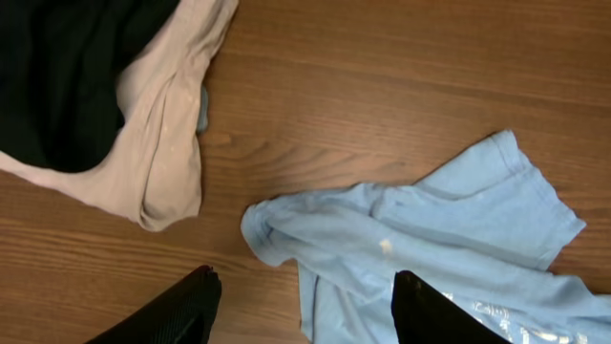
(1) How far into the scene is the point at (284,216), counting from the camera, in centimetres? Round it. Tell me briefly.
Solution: The camera is separated from the point at (284,216) by 30 cm.
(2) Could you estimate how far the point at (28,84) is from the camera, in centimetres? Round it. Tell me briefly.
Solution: In camera coordinates, the point at (28,84) has a depth of 19 cm.
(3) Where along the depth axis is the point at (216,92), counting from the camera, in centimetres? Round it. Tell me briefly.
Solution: From the lens, the point at (216,92) is about 33 cm away.
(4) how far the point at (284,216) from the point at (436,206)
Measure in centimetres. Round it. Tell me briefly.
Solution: The estimated distance from the point at (436,206) to the point at (284,216) is 16 cm.
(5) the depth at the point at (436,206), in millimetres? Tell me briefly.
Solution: The distance from the camera to the point at (436,206) is 329 mm.
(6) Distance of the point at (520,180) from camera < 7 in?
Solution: no
